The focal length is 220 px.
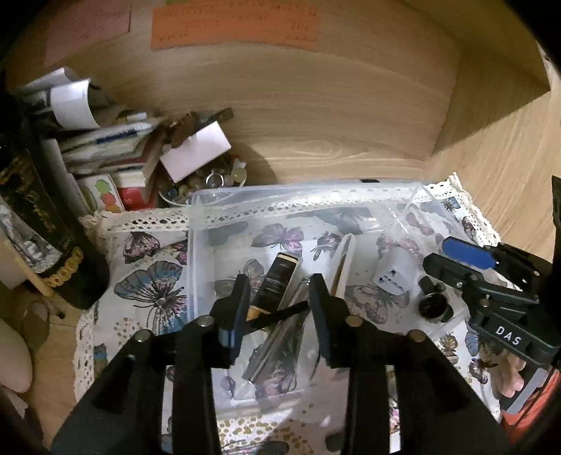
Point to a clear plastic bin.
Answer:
(196, 245)

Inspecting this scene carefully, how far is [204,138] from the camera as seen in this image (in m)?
0.195

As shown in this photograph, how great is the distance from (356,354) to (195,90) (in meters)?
0.290

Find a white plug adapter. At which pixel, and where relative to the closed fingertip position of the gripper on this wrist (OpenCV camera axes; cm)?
[392, 276], offset (10.6, 1.2, 4.7)

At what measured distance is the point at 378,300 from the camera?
0.189m

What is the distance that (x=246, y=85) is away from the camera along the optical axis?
0.739ft

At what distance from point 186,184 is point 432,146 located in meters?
0.480

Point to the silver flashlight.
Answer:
(280,336)

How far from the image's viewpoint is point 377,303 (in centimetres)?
18.6

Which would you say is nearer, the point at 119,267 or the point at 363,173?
the point at 119,267

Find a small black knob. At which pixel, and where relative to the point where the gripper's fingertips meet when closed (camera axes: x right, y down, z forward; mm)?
[433, 304], offset (164, 49, 45)

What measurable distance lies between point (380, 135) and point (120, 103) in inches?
15.96

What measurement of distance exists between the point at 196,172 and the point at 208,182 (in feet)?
0.064

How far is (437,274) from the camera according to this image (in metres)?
0.133

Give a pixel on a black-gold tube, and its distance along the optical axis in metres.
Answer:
(276, 280), 0.184 metres

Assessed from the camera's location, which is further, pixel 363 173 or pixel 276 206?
pixel 363 173

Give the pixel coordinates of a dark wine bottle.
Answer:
[38,224]

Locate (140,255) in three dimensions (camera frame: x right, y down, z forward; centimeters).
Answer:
(-14.3, 3.0, 18.5)

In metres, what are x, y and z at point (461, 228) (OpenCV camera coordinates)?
(0.336, 0.005, 0.292)

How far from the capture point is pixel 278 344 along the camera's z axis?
15.2 centimetres

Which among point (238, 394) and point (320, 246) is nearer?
point (238, 394)

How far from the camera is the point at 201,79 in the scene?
0.203m

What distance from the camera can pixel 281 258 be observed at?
0.202m
